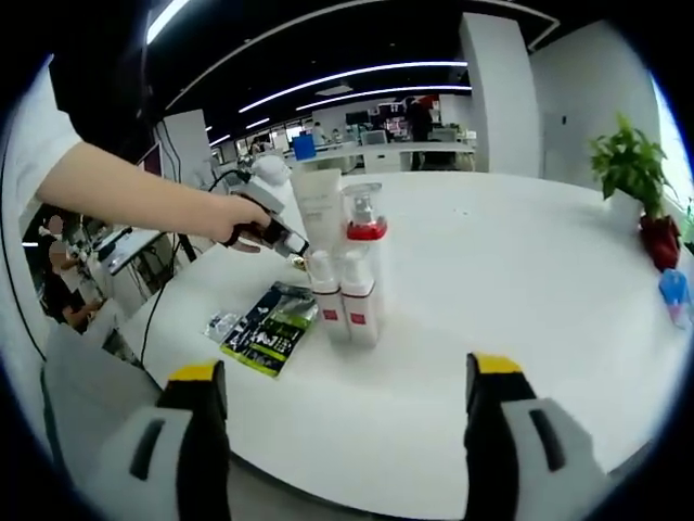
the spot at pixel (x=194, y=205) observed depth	22.3 centimeters
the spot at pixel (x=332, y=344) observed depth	26.0 centimeters
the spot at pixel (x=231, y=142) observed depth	464.3 centimeters
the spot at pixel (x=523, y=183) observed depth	70.3 centimeters
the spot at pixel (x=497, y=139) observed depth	180.7 centimeters
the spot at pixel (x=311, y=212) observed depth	23.4 centimeters
